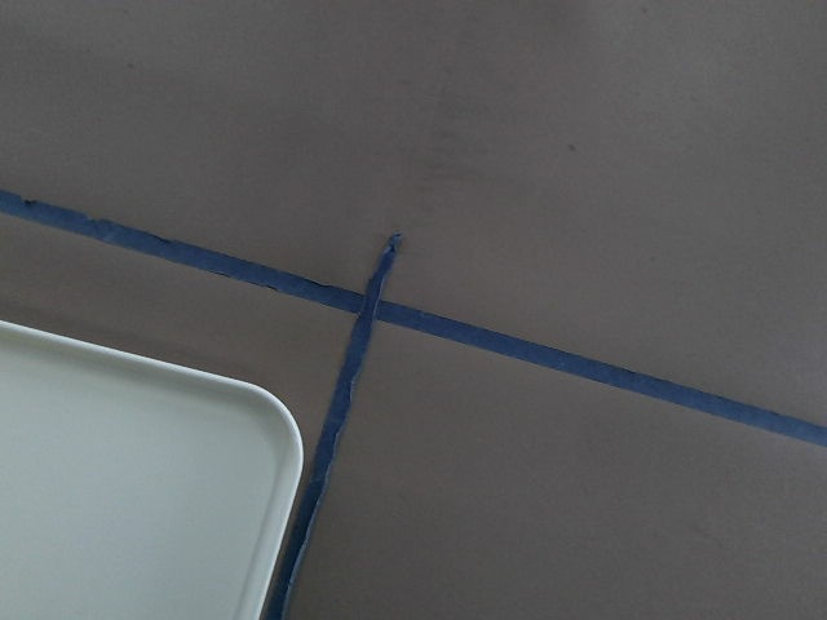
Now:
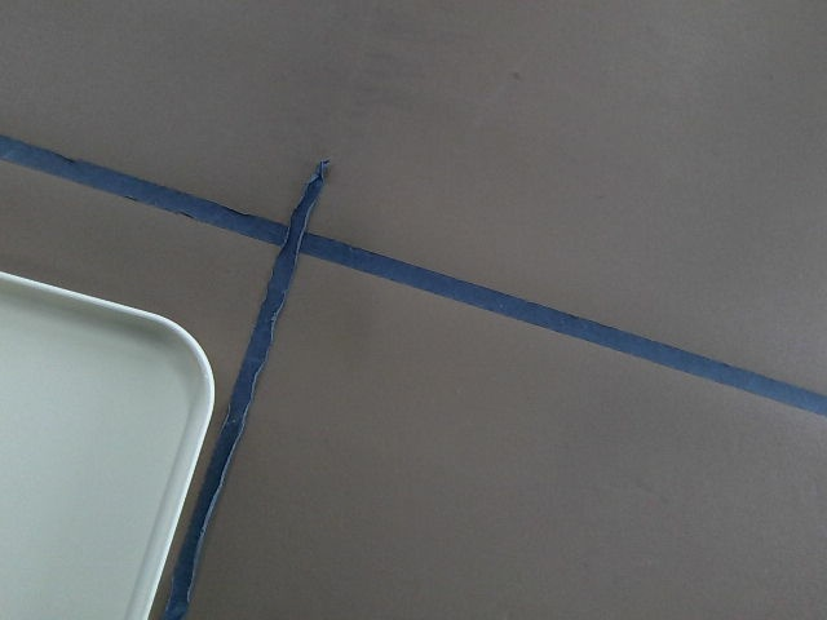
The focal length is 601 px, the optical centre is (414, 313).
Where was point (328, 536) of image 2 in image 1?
[409, 586]
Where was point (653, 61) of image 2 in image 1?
[697, 128]
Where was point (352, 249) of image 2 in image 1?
[423, 315]
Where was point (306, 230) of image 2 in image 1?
[381, 298]
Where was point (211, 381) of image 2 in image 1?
[300, 444]
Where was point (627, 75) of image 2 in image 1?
[673, 142]
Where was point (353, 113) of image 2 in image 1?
[421, 187]
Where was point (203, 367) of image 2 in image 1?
[292, 431]
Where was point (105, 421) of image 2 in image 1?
[203, 483]
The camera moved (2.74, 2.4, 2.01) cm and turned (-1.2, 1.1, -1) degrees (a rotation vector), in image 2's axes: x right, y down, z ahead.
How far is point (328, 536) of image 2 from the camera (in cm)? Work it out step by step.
Match in image 1: (409, 586)
Lens distortion: small
With the camera's turn undone = (409, 586) rotated by (1.2, -1.1, 1) degrees = (393, 571)
Disparity in x = 393 - 328 = 65 px
Pixels from centre = 393 - 414 = -21 px
Depth = (focal length * move right - pixels from centre * move ahead) / disparity = (601 * 2.74 - (-21) * 2.01) / 65 = (1646.74 - (-42.21)) / 65 = 1688.95 / 65 = 26.0 cm
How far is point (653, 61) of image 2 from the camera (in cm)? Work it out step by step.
Match in image 1: (697, 128)
Lens distortion: small
With the camera's turn undone = (697, 128) rotated by (1.2, -1.1, 1) degrees = (688, 121)
Disparity in y = 121 - 61 = 60 px
Pixels from centre = 121 - 313 = -192 px
Depth = (focal length * move down - pixels from centre * move ahead) / disparity = (601 * 2.4 - (-192) * 2.01) / 60 = (1442.4 - (-385.92)) / 60 = 1828.32 / 60 = 30.5 cm
